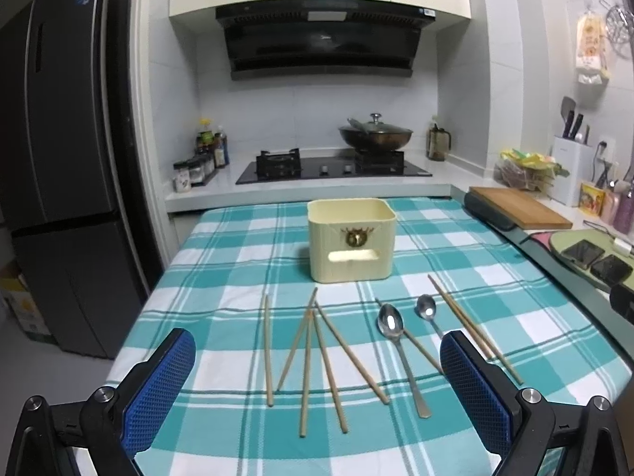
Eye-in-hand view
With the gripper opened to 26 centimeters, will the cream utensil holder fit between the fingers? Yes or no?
Yes
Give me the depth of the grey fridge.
I'd estimate 79 centimeters.
